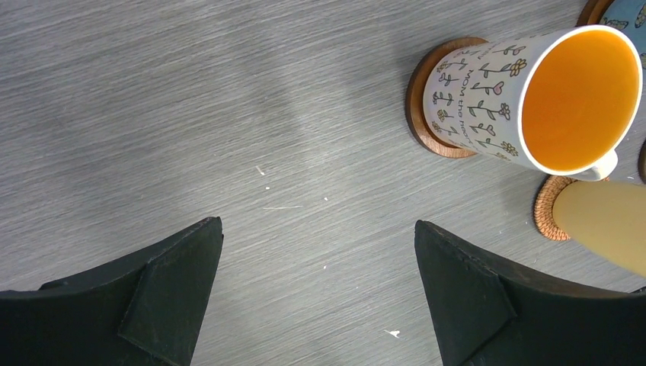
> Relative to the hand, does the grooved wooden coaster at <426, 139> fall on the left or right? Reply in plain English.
With the gripper as reference, the grooved wooden coaster at <426, 139> sits to the right.
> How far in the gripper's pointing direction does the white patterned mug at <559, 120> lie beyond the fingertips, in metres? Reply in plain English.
The forward distance from the fingertips along the tool axis to the white patterned mug at <559, 120> is 0.109m.
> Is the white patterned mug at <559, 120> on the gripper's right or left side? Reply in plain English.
In this image, the white patterned mug at <559, 120> sits on the gripper's right.
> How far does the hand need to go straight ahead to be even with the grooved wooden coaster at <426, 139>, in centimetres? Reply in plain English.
The grooved wooden coaster at <426, 139> lies ahead of the gripper tips, along the gripper axis, by 14.8cm.
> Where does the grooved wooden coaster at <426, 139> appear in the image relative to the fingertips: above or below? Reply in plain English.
The grooved wooden coaster at <426, 139> appears above the fingertips in the image.
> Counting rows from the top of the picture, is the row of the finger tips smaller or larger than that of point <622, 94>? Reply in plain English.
The row number is larger for the finger tips.
